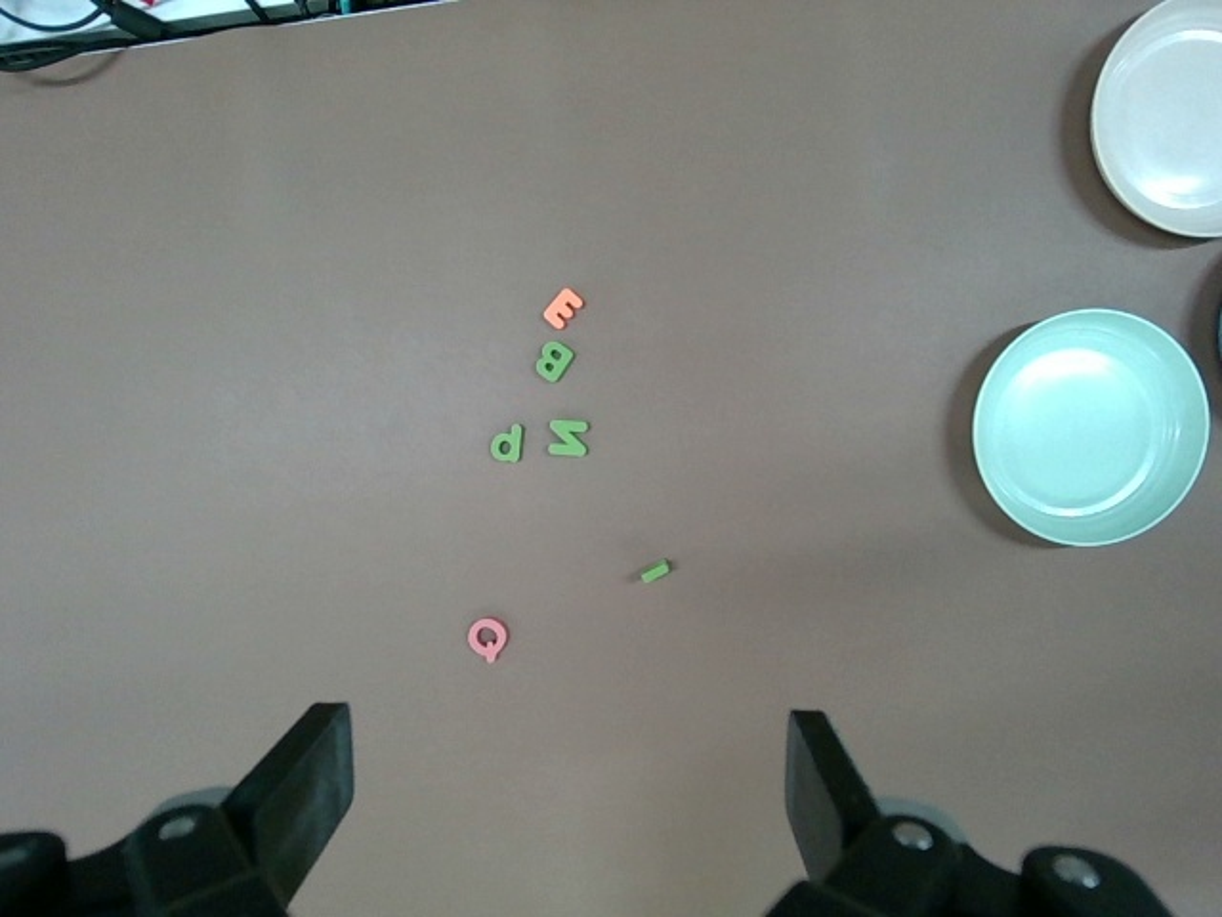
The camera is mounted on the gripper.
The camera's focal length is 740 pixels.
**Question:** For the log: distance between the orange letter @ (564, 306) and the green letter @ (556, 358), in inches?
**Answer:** 2 in

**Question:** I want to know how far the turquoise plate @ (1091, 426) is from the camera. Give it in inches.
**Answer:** 25 in

